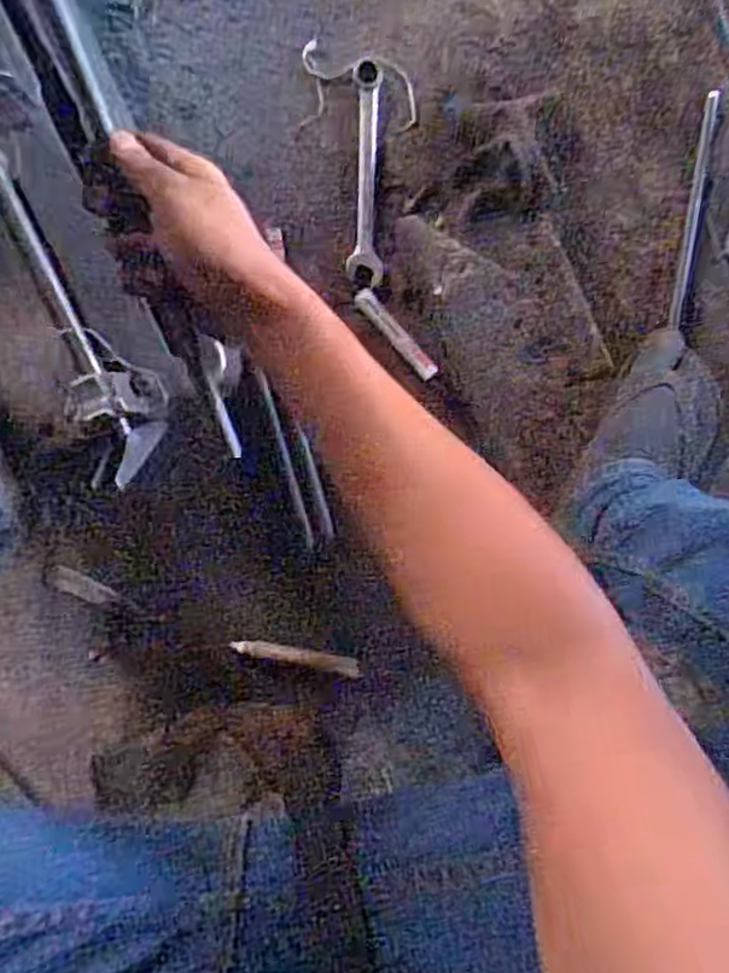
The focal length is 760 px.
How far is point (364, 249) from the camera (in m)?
0.68
